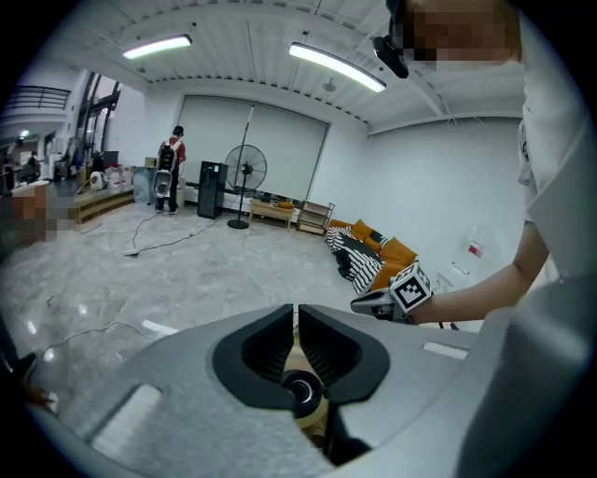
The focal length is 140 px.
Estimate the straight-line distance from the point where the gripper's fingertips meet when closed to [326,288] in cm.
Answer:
165.4

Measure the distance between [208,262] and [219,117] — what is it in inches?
128.18

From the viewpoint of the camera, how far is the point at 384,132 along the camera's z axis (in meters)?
2.442

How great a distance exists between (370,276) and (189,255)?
2.170m

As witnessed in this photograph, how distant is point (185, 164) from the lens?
8.719 feet

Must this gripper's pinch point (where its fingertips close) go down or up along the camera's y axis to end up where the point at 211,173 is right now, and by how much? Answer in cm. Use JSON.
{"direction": "up", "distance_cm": 116.5}

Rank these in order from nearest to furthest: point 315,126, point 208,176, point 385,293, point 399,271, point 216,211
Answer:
1. point 385,293
2. point 399,271
3. point 208,176
4. point 216,211
5. point 315,126

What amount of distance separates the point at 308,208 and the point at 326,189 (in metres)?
0.641

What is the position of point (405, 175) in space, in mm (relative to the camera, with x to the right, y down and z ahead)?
(1839, -1004, 1928)

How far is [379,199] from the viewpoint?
8.216 ft

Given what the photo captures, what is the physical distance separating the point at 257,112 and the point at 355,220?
341.5 centimetres

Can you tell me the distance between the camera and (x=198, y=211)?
2.391 metres

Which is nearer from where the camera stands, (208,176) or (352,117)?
(208,176)

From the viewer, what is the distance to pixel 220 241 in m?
1.919

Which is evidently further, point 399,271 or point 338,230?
point 338,230

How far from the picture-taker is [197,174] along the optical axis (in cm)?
282.6

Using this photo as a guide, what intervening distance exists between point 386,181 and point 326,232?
5.815 feet

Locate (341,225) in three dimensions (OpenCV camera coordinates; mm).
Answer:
(955, -207, 2879)

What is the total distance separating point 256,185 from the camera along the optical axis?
7.812ft

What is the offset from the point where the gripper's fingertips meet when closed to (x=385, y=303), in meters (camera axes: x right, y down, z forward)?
(0.189, 0.098, 0.152)

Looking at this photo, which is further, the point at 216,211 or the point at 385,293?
the point at 216,211

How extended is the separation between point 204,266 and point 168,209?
207.6 centimetres

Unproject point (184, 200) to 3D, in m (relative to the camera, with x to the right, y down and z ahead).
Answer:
(-2.618, -0.817, 2.724)

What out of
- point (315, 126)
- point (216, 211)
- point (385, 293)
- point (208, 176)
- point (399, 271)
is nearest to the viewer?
point (385, 293)

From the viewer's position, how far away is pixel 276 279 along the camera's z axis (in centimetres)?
154.6

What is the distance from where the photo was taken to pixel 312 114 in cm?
260.2

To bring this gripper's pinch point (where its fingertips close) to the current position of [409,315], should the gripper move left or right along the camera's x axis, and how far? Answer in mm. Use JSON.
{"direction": "right", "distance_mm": 243}
